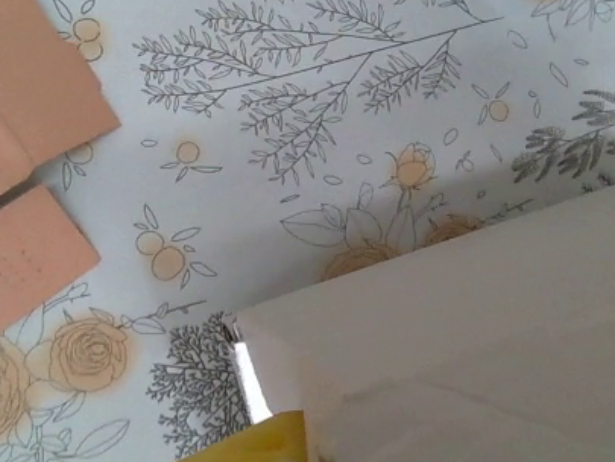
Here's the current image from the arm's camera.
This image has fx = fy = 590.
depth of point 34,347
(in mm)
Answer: Estimated at 210 mm.
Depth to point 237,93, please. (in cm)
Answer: It's about 23.0 cm away.
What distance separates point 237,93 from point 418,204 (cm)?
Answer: Roughly 8.5 cm.
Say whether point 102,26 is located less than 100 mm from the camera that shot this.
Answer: No.
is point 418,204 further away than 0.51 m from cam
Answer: No.
